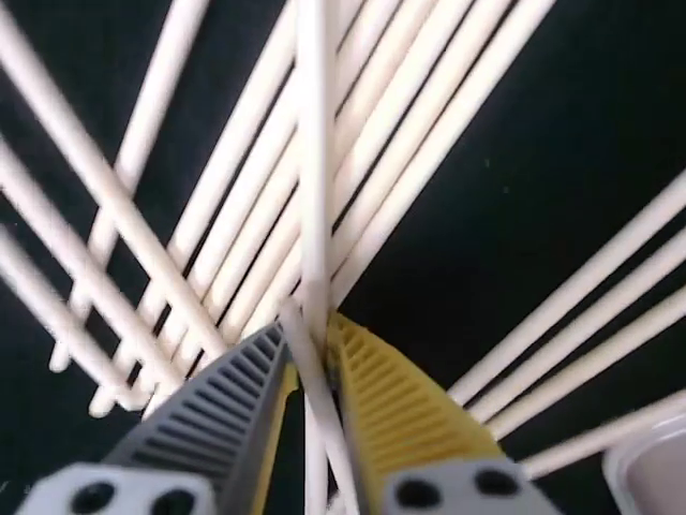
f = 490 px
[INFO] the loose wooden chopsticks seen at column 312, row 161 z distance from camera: 11.2 centimeters
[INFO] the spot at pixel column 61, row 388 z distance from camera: 14.2 centimeters
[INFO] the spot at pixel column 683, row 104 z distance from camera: 10.3 centimeters
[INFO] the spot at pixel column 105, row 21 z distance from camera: 9.7 centimeters
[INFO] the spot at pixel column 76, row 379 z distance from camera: 14.1 centimeters
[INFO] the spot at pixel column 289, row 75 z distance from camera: 10.5 centimeters
